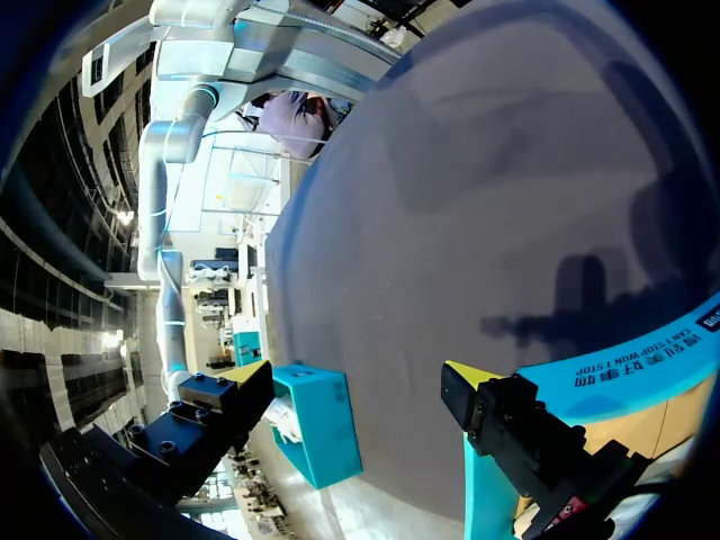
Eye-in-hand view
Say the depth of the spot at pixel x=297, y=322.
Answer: The distance from the camera to the spot at pixel x=297, y=322 is 789 mm.
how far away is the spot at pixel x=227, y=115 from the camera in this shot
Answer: Looking through the camera, the spot at pixel x=227, y=115 is about 630 mm away.
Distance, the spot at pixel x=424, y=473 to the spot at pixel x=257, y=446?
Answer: The estimated distance from the spot at pixel x=257, y=446 to the spot at pixel x=424, y=473 is 8571 mm.
